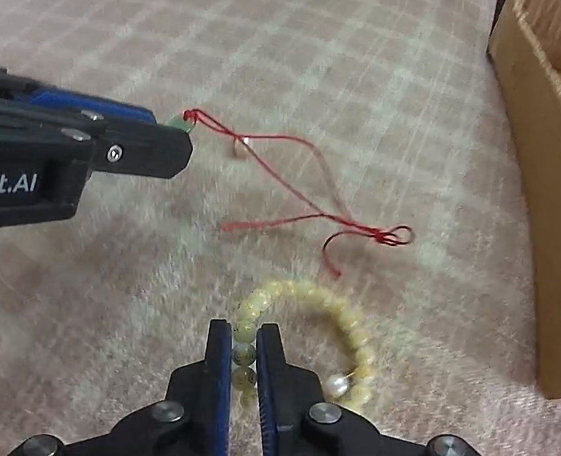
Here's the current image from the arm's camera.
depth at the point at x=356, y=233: 176 mm
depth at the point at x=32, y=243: 167 mm
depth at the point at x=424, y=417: 138 mm
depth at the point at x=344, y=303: 158 mm
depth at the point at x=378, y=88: 226 mm
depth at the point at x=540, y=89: 165 mm
